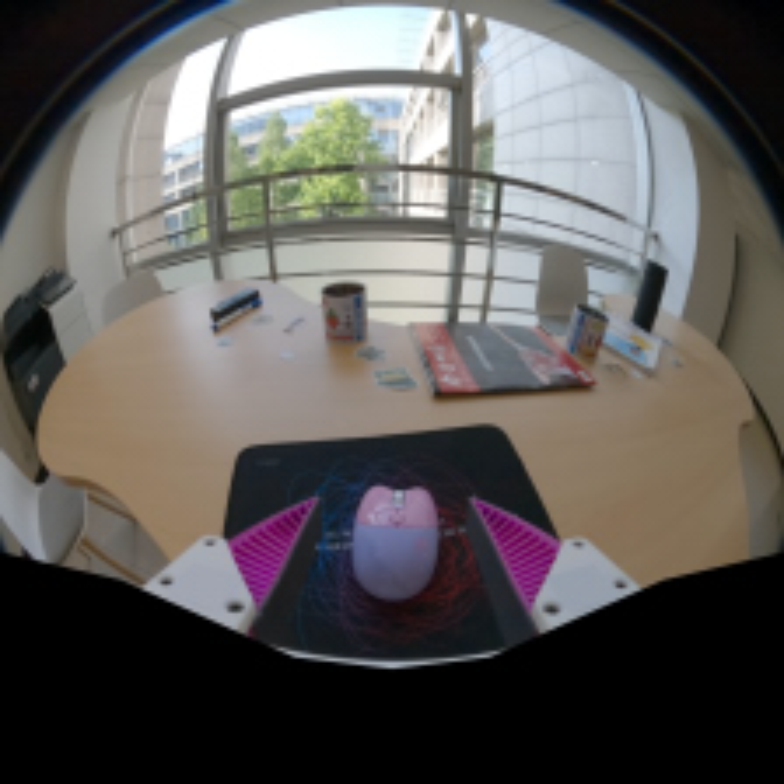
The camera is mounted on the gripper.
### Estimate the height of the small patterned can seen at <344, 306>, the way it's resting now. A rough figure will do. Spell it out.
Three inches.

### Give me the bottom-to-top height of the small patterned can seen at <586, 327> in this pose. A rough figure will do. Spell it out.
Three inches.

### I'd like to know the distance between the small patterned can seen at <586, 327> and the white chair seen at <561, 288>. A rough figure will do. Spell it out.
Forty-two inches.

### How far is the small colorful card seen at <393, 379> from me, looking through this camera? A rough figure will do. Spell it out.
Sixteen inches.

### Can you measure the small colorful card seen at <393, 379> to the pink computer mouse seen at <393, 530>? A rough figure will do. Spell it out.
Ten inches.

